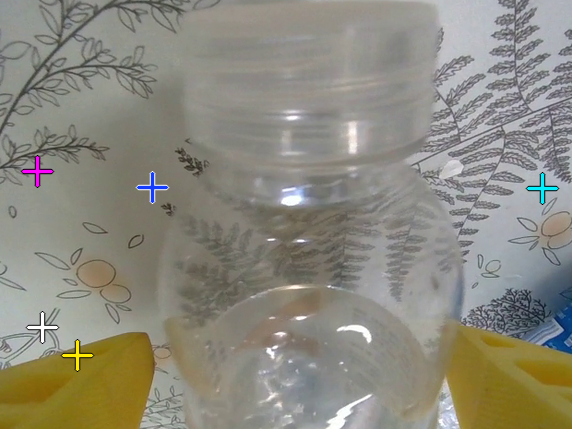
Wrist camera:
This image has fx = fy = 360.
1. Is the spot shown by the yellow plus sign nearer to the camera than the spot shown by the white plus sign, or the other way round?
the spot shown by the yellow plus sign
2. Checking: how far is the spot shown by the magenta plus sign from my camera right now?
roughly 10 cm
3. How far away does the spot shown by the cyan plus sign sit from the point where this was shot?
roughly 11 cm
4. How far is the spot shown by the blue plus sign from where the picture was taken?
roughly 10 cm
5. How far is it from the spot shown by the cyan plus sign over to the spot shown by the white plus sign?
roughly 18 cm
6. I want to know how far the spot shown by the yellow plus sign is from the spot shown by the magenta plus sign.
roughly 5 cm
